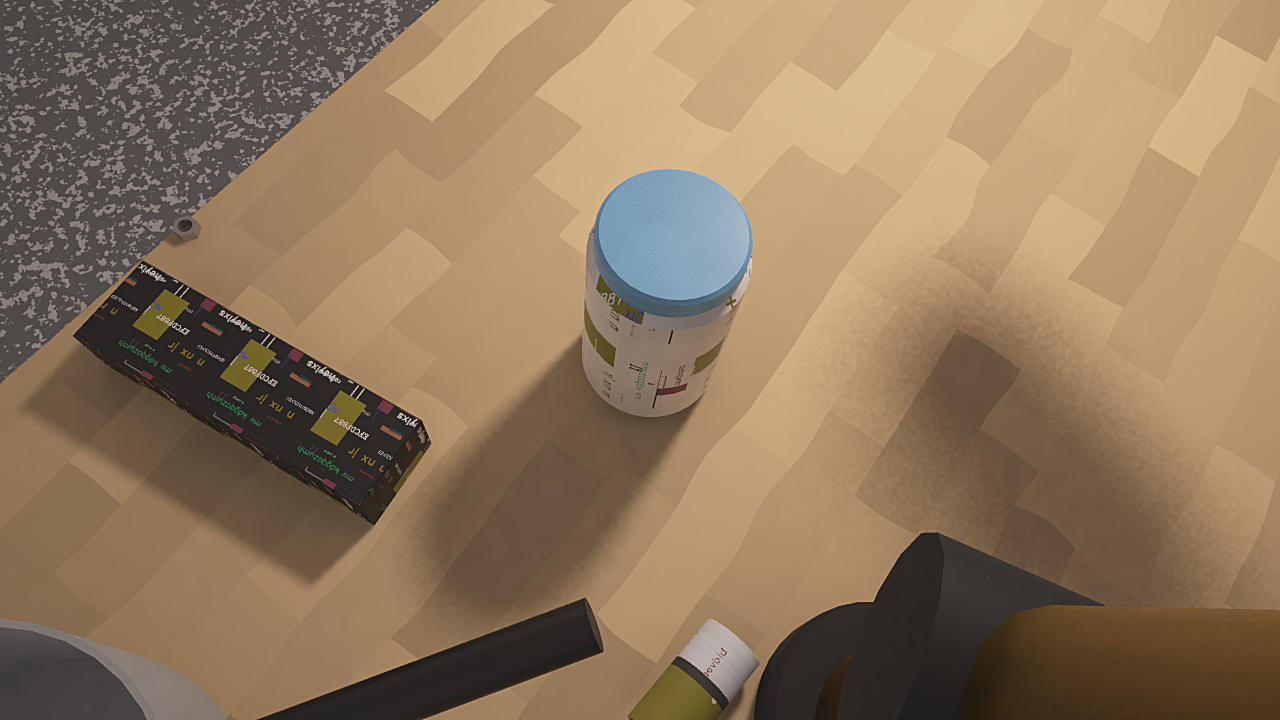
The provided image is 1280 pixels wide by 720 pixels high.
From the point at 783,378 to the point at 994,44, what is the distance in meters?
0.311

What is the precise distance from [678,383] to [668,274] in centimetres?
8.8

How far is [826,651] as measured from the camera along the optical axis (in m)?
0.439

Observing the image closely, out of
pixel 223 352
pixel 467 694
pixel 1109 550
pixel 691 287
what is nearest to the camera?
pixel 467 694

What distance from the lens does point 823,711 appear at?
415 mm

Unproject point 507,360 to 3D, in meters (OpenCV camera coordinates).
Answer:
(-0.076, 0.000, 0.524)

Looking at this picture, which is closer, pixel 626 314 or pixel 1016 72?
pixel 626 314

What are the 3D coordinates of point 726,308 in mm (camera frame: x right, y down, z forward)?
(39, -23, 413)

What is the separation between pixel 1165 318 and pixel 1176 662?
18.14 inches

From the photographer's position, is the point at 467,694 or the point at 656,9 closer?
the point at 467,694

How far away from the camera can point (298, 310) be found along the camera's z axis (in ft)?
1.728

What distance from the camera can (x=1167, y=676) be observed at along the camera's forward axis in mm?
174

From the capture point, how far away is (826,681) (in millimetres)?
429

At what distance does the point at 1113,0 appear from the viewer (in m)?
0.676

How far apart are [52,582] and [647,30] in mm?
483

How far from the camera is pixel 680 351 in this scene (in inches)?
16.95

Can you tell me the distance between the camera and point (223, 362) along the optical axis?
46.9cm
